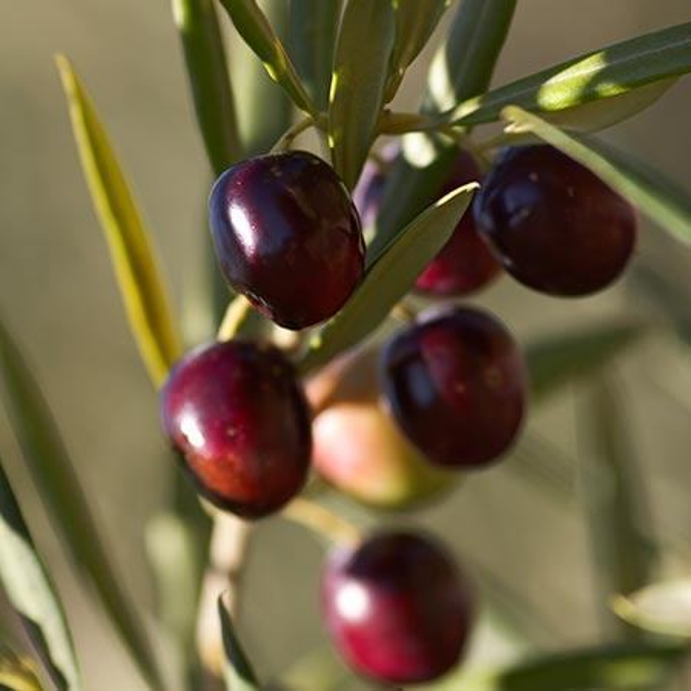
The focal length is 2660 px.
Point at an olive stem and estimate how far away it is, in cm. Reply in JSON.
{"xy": [321, 521], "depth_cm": 35.4}
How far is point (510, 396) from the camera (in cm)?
29.9
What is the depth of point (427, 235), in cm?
25.9
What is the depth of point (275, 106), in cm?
32.7
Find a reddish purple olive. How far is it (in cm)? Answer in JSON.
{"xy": [240, 426], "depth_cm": 28.3}
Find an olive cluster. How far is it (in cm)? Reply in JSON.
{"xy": [392, 386], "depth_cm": 30.0}
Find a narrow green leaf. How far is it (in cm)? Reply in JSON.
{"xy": [123, 234], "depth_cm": 30.3}
